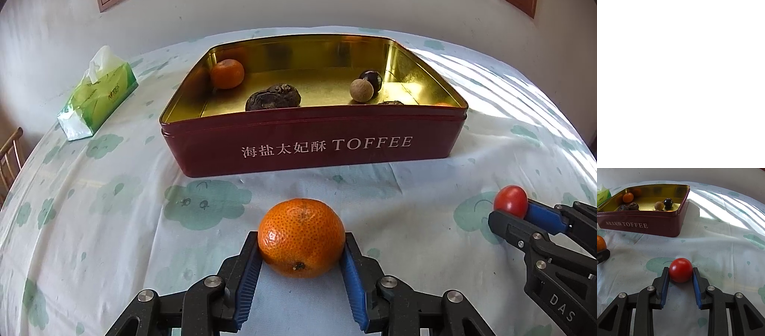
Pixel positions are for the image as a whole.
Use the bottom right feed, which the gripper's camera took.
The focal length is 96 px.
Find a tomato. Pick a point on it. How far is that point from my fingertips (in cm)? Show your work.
Where the fingertips would meet: at (681, 272), depth ≈ 12.9 cm
Tomato: at (680, 270), depth ≈ 10.3 cm
Forward = object depth − fingertip depth = 10.3 − 12.9 = -2.6 cm
Right of the fingertips ≈ -0.1 cm
Down from the fingertips ≈ -1.0 cm
Total distance = √(forward² + right² + down²) = √((-2.6)² + (-0.1)² + (-1.0)²) = 2.8 cm
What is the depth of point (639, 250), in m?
0.152
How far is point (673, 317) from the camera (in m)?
0.091
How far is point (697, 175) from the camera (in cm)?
49.0
